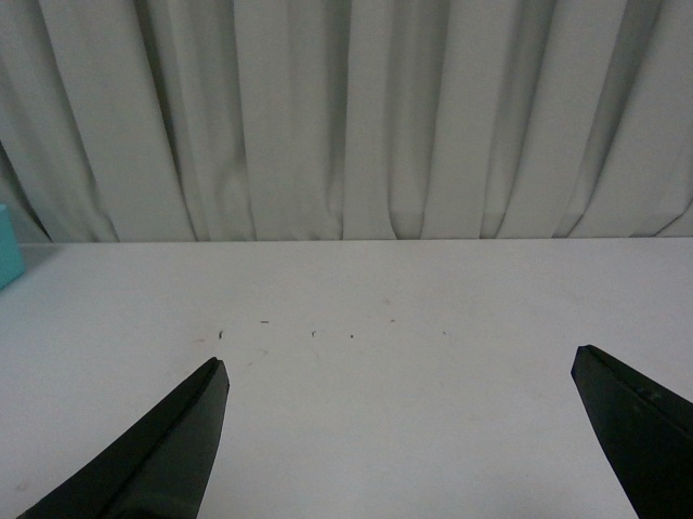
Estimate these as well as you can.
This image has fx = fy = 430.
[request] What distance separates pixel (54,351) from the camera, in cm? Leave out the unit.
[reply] 48.7
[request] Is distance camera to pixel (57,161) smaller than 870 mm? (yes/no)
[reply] Yes.
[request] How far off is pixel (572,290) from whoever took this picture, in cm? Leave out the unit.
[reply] 59.5
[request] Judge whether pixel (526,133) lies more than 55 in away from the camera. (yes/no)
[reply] No.
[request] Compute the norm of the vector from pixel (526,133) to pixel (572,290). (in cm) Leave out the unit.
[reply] 22.5
